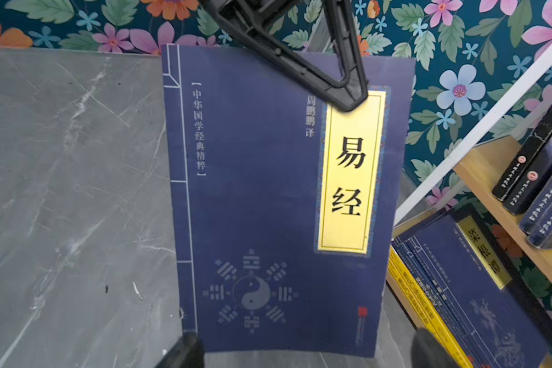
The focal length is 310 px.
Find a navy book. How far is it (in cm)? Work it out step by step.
Position in the image: (285, 170)
Endpoints: (171, 197), (395, 207)
Span in pixels = √((395 − 171)² + (207 − 197)²) = 224 px
True span ≈ 12.9 cm
Depth = focal length × true span ÷ span in pixels = 310 × 12.9 ÷ 224 = 17.9 cm
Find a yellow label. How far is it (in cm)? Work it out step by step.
Position in the image: (352, 139)
Endpoints: (344, 252), (356, 108)
Span in pixels = √((356 − 344)² + (252 − 108)²) = 144 px
True span ≈ 8.1 cm
Depth = focal length × true span ÷ span in pixels = 310 × 8.1 ÷ 144 = 17.4 cm
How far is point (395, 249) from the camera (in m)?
0.419
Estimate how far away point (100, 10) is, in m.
0.511
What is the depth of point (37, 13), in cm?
46.7
